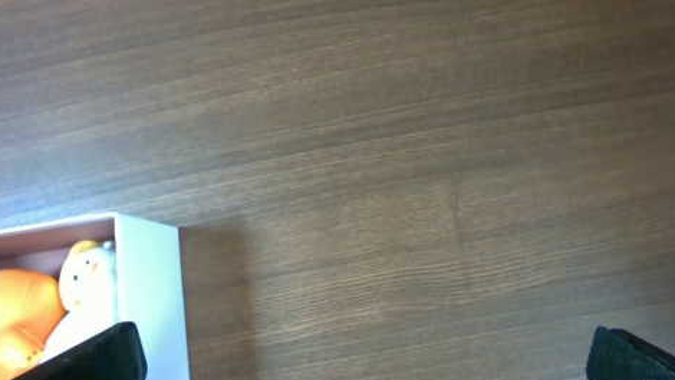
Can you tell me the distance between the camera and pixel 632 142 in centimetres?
37.7

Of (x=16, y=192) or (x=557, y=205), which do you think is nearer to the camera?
(x=557, y=205)

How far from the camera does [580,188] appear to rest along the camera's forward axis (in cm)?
37.5

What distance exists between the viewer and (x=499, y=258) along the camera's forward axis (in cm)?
37.2

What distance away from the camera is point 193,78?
438 mm

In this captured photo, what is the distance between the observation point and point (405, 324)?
1.216ft

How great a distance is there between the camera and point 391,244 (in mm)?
385

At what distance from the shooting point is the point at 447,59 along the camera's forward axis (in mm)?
412

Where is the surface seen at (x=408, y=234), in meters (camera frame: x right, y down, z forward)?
(0.060, 0.037, 0.385)

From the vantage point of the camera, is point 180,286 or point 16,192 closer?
point 180,286

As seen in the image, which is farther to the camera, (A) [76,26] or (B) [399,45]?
(A) [76,26]

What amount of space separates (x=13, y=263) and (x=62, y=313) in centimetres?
8.5

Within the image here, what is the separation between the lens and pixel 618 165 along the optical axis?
1.228 ft

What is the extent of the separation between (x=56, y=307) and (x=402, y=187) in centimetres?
28.3

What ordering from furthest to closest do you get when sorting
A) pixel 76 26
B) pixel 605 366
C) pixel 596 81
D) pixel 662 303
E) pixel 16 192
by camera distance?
pixel 76 26 → pixel 16 192 → pixel 596 81 → pixel 662 303 → pixel 605 366

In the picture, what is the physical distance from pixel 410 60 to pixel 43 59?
1.136 ft

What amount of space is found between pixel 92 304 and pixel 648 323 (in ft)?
1.39

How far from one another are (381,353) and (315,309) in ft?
0.21

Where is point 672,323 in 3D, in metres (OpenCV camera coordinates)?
(0.264, 0.106, 0.345)

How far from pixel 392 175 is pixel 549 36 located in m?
0.19

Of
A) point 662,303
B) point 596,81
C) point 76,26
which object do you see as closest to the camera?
point 662,303

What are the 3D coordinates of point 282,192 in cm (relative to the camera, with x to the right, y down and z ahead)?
(-4.6, 0.2, 40.5)

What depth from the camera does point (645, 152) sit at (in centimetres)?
37.4
